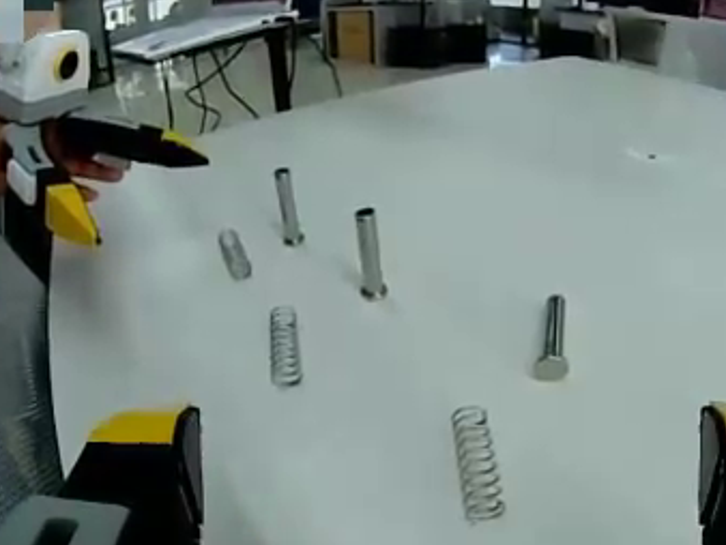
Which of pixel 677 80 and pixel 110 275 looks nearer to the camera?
pixel 110 275

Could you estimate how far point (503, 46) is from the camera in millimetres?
4250

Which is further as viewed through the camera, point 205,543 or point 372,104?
point 372,104

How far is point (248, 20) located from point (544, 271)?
0.630 metres

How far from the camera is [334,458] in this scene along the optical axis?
0.648 ft

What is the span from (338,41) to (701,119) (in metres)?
4.696

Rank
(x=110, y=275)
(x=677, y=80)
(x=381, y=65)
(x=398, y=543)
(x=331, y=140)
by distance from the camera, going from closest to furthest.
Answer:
(x=398, y=543) < (x=110, y=275) < (x=331, y=140) < (x=677, y=80) < (x=381, y=65)

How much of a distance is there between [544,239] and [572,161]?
8.50 inches

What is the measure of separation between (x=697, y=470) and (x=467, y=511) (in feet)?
0.356

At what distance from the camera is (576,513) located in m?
0.154

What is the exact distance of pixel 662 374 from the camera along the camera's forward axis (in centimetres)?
20.8

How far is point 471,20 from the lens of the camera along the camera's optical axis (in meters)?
4.180

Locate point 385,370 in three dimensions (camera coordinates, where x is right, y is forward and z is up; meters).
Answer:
(0.011, 0.245, -0.053)

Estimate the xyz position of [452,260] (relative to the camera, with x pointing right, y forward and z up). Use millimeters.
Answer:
(66, 335, 9)

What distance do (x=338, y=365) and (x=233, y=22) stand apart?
66.9 centimetres

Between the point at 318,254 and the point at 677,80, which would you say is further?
the point at 677,80

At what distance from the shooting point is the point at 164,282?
1.113 ft

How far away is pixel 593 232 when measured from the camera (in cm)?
35.2

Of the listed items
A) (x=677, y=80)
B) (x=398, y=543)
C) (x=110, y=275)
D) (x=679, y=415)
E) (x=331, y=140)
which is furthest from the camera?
(x=677, y=80)

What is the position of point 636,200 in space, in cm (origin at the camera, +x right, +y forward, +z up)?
(27.8, 40.1, 7.1)

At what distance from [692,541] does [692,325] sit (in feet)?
0.521

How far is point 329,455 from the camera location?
0.652 ft

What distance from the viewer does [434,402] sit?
22.0cm
